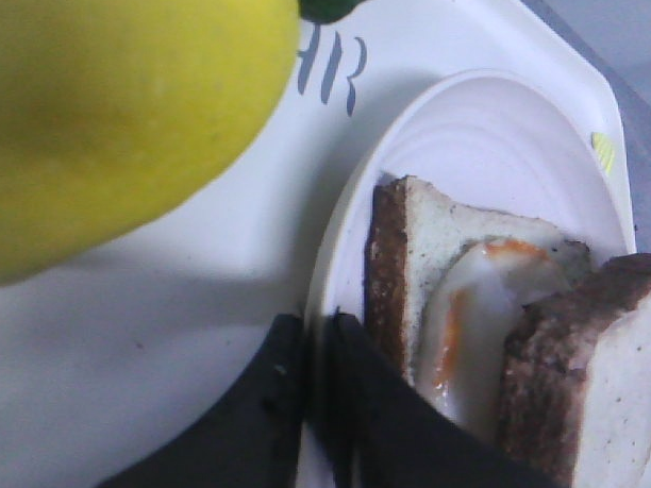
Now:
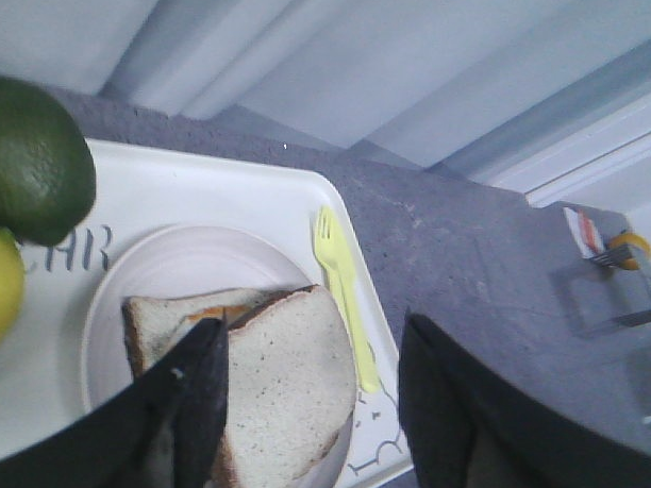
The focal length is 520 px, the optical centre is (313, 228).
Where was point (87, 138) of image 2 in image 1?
out of view
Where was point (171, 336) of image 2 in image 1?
[447, 269]
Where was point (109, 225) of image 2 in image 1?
[364, 40]
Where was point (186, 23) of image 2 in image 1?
out of view
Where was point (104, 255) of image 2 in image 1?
[352, 89]
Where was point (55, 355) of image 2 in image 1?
[261, 242]
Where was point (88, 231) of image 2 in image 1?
[337, 37]
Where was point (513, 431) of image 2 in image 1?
on the gripper
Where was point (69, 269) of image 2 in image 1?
[301, 91]
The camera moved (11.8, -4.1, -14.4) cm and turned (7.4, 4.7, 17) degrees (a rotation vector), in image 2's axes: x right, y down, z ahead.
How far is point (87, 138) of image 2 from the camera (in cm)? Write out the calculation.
In image 1: out of view, so can't triangulate
Estimated depth ≈ 35.3 cm
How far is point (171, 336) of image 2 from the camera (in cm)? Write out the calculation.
In image 1: (447, 269)
Lens distortion: small
With the camera's turn undone = (447, 269) rotated by (-7.4, -4.7, -17) degrees = (420, 300)
Parallax in x = 420 - 171 = 249 px
Pixels from centre = 420 - 313 = 107 px
Depth = (focal length · move right - pixels from centre · move ahead) / parallax = (520 · 11.8 - 107 · (-14.4)) / 249 = (6136 - (-1540.8)) / 249 = 7676.8 / 249 = 30.8 cm
